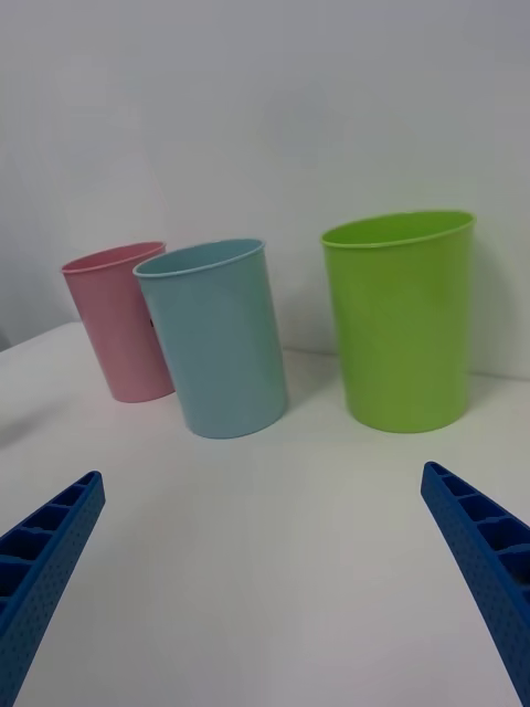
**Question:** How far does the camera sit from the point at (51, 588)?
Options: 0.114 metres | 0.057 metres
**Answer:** 0.114 metres

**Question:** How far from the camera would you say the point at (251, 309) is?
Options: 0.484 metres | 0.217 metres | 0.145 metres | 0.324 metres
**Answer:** 0.484 metres

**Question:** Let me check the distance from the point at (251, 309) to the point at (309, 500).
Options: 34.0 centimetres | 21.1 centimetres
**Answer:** 21.1 centimetres

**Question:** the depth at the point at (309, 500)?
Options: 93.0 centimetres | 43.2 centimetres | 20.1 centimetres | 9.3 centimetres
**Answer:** 43.2 centimetres

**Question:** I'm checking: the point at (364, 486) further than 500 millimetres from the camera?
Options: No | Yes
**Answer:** No

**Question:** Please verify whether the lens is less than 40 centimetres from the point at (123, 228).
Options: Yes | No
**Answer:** No

